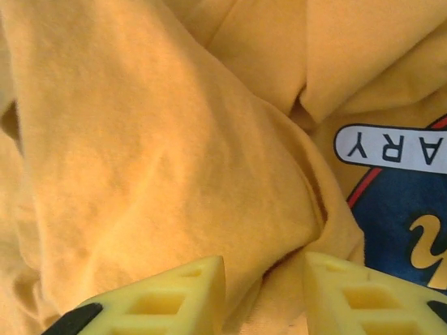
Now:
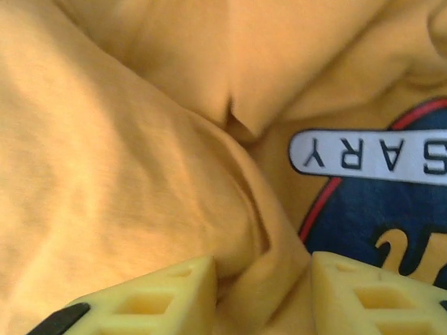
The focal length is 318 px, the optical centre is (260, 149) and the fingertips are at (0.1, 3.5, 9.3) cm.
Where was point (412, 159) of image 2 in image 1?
out of view
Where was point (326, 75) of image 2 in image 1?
[384, 77]
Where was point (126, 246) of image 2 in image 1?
[204, 214]
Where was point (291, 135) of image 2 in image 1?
[339, 128]
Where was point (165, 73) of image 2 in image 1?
[238, 62]
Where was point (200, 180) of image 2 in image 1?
[272, 160]
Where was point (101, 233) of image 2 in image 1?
[185, 197]
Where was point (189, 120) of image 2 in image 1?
[263, 106]
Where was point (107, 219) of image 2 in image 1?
[191, 186]
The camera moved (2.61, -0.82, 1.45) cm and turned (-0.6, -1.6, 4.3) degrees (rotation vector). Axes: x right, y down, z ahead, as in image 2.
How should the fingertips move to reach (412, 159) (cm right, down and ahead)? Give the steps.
Same point in image 1: out of view, so can't triangulate
Depth ≈ 10.7 cm
Right of the camera = (x - centre x) * depth / focal length = (412 - 260) * 10.7 / 318 = 5.1 cm
Down from the camera = (y - centre y) * depth / focal length = (159 - 149) * 10.7 / 318 = 0.3 cm
From the fingertips = (right, down, depth) - fingertips = (5.1, 0.3, 10.7) - (0.1, 3.5, 9.3) = (5.0, -3.2, 1.4) cm
Between the fingers? no
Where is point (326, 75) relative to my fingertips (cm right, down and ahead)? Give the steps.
Same point in image 1: (384, 77)
Lens distortion: small
With the camera's turn undone = (384, 77) rotated by (0.6, 1.6, -4.3) degrees = (389, 63)
Disparity in x = 389 - 326 = 63 px
Pixels from centre = 389 - 260 = 129 px
Depth = (focal length * move right - pixels from centre * move ahead) / disparity = (318 * 2.61 - 129 * 1.45) / 63 = (829.98 - 187.05) / 63 = 642.93 / 63 = 10.2 cm
Right of the camera = (x - centre x) * depth / focal length = (326 - 260) * 10.2 / 318 = 2.1 cm
Down from the camera = (y - centre y) * depth / focal length = (75 - 149) * 10.2 / 318 = -2.4 cm
From the fingertips = (right, down, depth) - fingertips = (2.1, -2.4, 10.2) - (0.1, 3.5, 9.3) = (2.0, -5.9, 0.9) cm
Between the fingers? no
